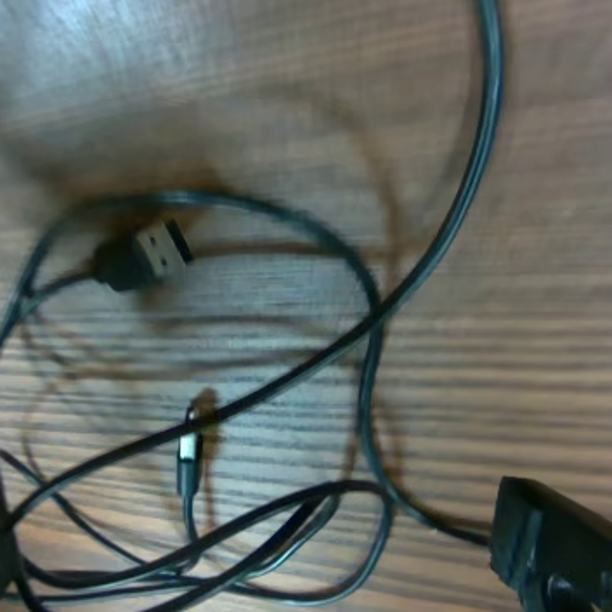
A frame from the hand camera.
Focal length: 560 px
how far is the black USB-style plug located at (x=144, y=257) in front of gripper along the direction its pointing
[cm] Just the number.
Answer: 6.7
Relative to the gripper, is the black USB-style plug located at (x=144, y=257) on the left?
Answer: yep
